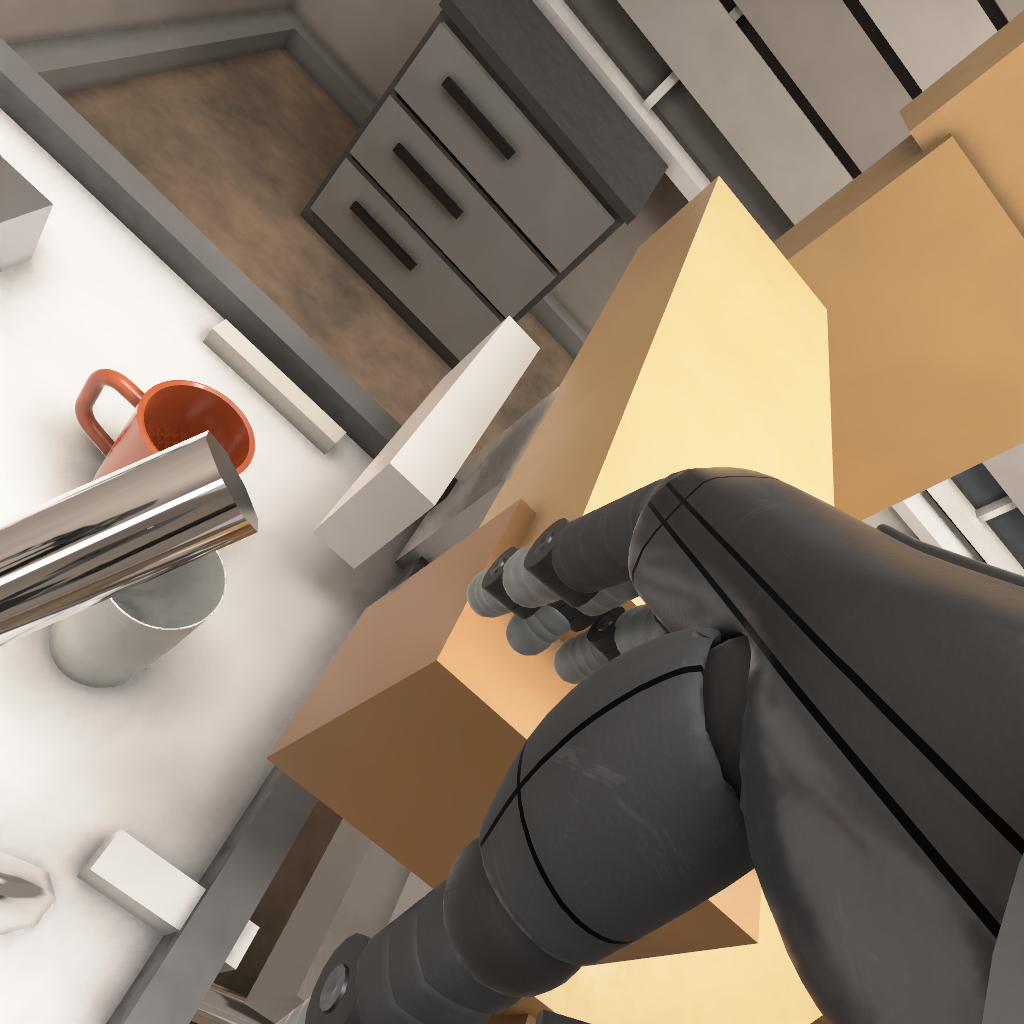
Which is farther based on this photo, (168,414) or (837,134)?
(837,134)

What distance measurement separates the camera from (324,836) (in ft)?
4.70

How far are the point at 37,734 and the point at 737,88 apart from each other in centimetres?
252.2

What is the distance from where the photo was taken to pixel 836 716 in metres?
0.06

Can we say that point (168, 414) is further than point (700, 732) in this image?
Yes

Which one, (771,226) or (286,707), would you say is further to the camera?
(771,226)

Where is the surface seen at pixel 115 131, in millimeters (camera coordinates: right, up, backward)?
(-1008, 967, -1924)

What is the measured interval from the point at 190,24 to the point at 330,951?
2.44 meters

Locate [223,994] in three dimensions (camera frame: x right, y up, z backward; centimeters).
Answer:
(-42.9, -71.8, -112.6)

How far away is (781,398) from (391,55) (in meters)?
2.66

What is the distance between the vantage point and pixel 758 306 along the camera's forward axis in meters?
0.59

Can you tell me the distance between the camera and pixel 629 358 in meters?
0.43

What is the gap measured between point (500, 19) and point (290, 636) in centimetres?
197.6

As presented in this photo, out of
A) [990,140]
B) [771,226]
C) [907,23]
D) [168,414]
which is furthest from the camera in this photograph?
[771,226]

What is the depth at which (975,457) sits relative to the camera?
1.05 m

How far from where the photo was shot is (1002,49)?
2.760 ft

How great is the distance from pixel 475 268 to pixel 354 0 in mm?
1188

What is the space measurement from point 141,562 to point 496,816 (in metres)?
0.18

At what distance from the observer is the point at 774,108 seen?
7.531 feet

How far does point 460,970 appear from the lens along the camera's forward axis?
0.288ft

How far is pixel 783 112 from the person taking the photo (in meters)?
2.29

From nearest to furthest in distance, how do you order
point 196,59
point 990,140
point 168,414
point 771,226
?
point 168,414 < point 990,140 < point 196,59 < point 771,226

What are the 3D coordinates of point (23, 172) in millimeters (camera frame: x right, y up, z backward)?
(-396, 275, -614)
